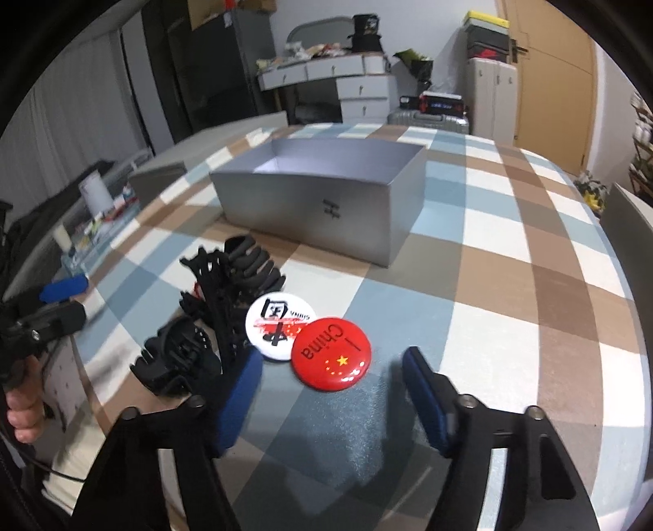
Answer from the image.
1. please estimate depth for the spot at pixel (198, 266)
146 millimeters.
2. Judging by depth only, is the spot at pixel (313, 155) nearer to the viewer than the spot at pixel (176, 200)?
Yep.
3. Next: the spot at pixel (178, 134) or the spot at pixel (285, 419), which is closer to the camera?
The spot at pixel (285, 419).
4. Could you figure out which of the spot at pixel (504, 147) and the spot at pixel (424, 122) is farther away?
The spot at pixel (424, 122).
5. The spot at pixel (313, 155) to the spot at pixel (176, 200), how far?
268 millimeters.
